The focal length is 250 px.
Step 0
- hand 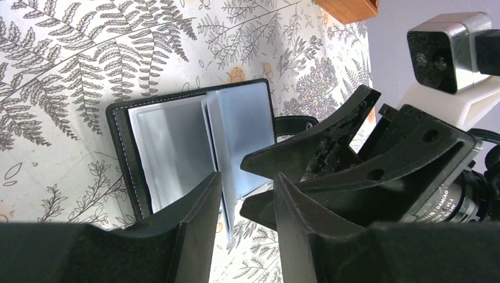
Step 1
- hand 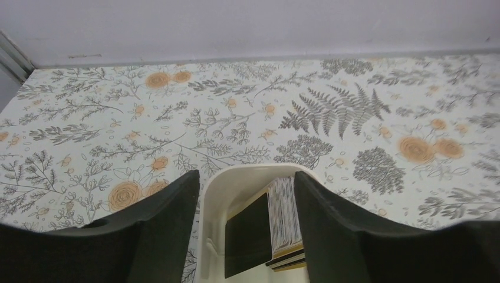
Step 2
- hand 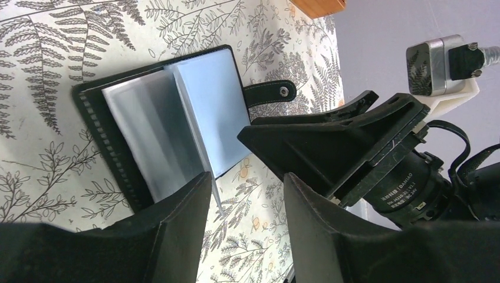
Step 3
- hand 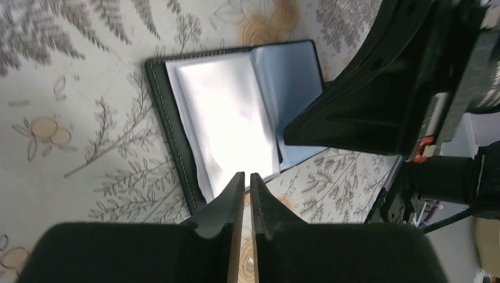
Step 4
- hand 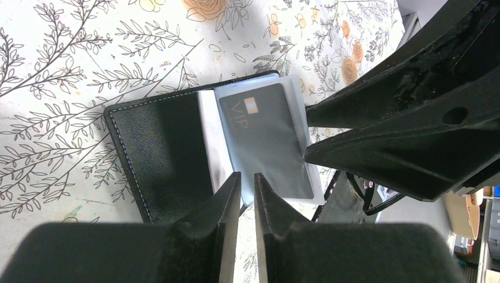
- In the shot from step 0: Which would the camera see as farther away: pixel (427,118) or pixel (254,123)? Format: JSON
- {"value": "pixel (254,123)"}
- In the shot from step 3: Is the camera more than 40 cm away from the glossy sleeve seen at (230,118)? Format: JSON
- {"value": false}
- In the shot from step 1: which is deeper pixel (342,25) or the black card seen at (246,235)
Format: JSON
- {"value": "pixel (342,25)"}
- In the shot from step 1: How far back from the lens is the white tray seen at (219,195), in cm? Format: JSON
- {"value_cm": 24.1}
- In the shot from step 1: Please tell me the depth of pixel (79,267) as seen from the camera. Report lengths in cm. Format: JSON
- {"value_cm": 5.1}
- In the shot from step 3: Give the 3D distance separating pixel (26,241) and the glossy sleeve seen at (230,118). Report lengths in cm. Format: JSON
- {"value_cm": 14.9}
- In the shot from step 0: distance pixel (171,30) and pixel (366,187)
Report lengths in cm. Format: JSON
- {"value_cm": 16.5}
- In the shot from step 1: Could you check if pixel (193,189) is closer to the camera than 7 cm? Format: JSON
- {"value": false}
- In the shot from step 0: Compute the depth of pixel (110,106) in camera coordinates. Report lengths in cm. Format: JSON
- {"value_cm": 15.1}
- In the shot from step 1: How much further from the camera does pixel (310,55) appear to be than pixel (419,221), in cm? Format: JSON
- {"value_cm": 16.3}
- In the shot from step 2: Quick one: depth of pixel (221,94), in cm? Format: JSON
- {"value_cm": 21.1}
